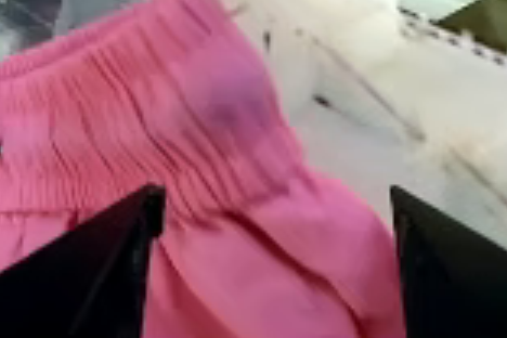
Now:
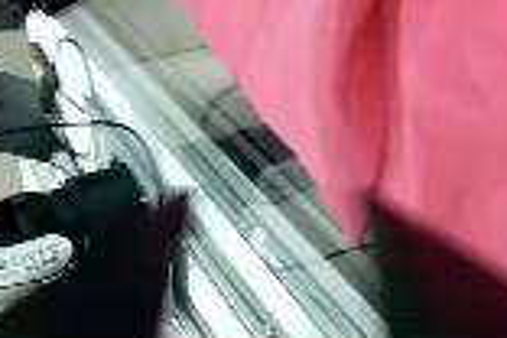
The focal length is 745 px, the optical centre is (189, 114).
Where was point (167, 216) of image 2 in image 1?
on the gripper
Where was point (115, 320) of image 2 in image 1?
on the gripper
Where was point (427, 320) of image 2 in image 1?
on the gripper
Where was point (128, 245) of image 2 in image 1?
on the gripper
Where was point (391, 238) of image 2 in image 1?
on the gripper
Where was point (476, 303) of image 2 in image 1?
on the gripper
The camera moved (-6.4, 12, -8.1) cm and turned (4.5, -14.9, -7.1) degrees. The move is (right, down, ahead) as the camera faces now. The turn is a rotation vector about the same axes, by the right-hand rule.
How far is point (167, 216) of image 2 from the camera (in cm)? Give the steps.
Same point in image 1: it moves with the camera, so can't triangulate
Depth: about 14.8 cm
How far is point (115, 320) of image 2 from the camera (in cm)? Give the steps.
Same point in image 1: it moves with the camera, so can't triangulate
Depth: about 11.2 cm
